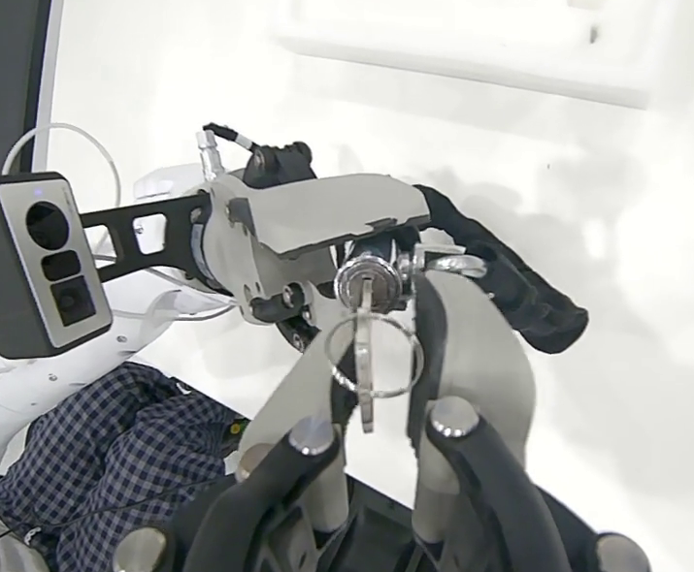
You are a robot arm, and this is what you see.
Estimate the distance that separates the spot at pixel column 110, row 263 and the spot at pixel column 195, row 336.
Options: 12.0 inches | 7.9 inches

12.0 inches

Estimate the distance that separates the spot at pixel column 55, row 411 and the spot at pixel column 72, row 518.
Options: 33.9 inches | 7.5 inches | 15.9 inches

7.5 inches

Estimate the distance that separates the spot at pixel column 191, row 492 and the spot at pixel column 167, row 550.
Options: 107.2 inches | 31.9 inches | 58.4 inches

31.9 inches

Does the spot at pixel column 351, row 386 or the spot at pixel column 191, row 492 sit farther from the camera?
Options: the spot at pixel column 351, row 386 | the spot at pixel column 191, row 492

the spot at pixel column 191, row 492

